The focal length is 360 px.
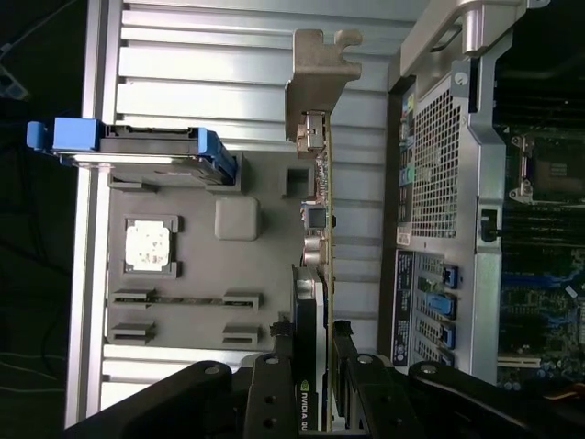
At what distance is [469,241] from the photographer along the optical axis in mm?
228

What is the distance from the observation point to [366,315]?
38.6 cm

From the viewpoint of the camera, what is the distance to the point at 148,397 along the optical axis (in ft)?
0.280

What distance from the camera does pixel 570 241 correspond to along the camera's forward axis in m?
0.371

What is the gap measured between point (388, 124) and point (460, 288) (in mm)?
198

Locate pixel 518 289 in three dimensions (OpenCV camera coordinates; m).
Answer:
(0.233, 0.073, 0.370)

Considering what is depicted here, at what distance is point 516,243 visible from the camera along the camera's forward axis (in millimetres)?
370

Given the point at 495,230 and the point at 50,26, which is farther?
the point at 50,26

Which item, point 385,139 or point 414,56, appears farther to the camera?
point 385,139

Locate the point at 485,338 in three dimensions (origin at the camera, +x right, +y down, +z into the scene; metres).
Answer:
(0.118, 0.073, 0.218)

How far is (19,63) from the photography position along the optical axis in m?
1.215

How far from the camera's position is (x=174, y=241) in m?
0.378

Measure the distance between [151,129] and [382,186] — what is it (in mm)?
245

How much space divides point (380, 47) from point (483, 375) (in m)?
0.331

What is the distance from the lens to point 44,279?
3.867 ft

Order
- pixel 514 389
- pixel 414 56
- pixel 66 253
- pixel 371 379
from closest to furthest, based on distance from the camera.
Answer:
1. pixel 371 379
2. pixel 414 56
3. pixel 514 389
4. pixel 66 253

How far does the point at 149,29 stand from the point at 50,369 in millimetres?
1269
